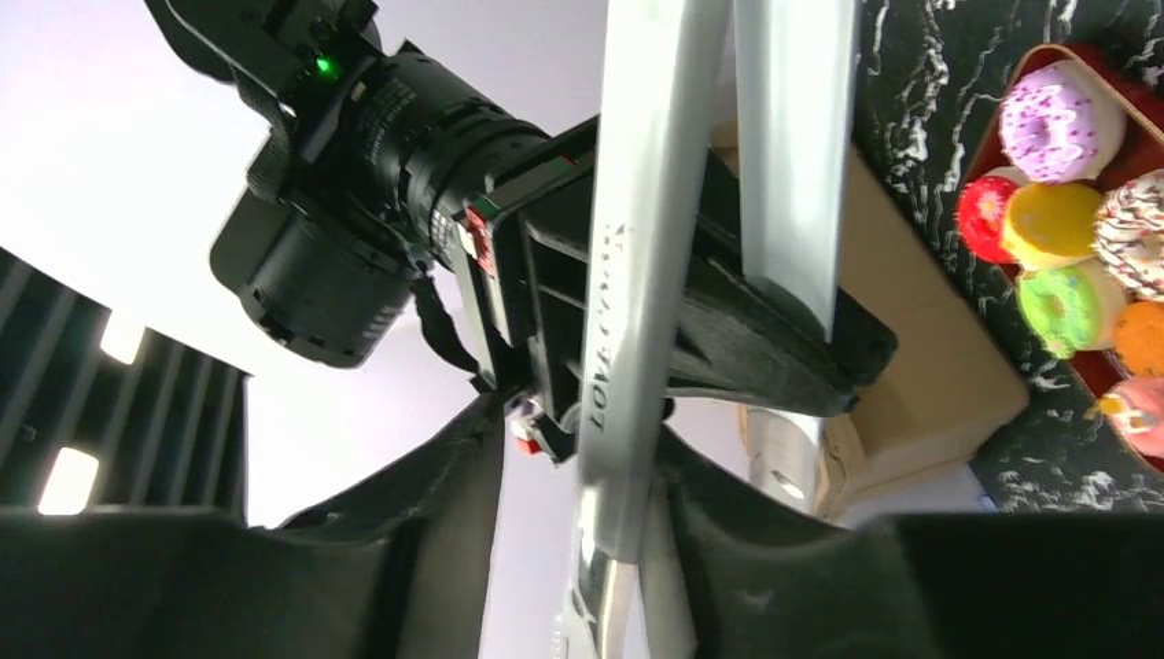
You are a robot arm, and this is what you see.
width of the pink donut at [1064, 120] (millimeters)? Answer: about 67 mm
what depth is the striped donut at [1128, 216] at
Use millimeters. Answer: about 304 mm
